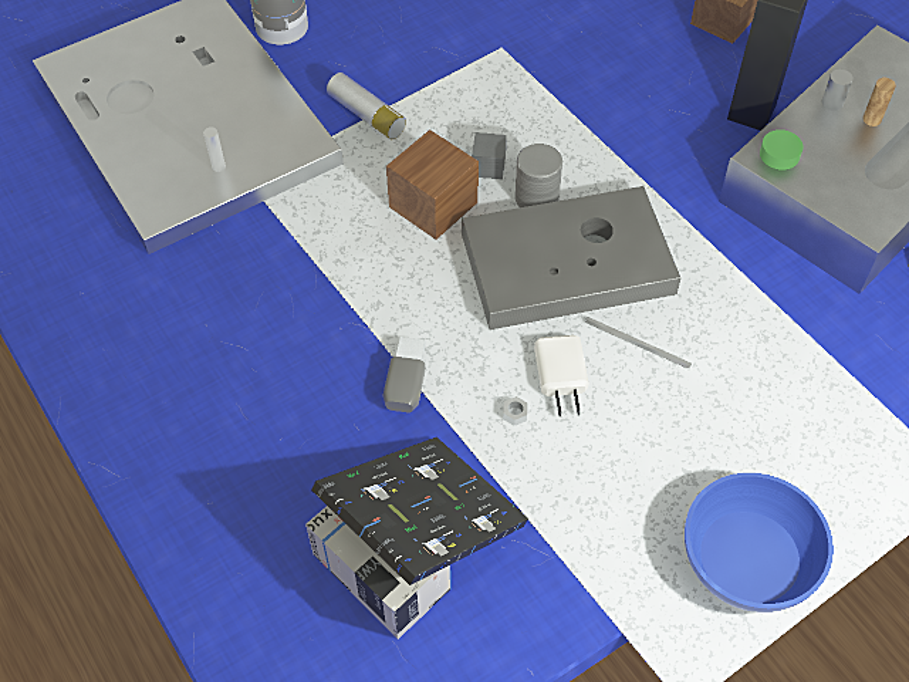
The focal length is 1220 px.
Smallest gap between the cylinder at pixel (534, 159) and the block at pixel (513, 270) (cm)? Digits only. 0.5
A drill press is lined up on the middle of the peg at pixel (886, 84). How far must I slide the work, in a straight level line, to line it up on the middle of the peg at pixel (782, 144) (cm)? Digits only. 8.2
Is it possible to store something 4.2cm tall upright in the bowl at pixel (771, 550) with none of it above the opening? No
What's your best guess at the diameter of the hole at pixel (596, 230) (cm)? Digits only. 2.4
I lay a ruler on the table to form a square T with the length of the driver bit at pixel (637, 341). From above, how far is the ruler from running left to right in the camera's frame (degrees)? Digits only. 60
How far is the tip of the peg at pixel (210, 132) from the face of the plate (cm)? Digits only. 3.8
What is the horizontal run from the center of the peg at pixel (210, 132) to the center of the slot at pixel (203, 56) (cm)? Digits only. 12.1
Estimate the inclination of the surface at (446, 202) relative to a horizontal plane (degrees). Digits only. 90
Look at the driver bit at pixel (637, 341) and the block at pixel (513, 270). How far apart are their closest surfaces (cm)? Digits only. 0.6
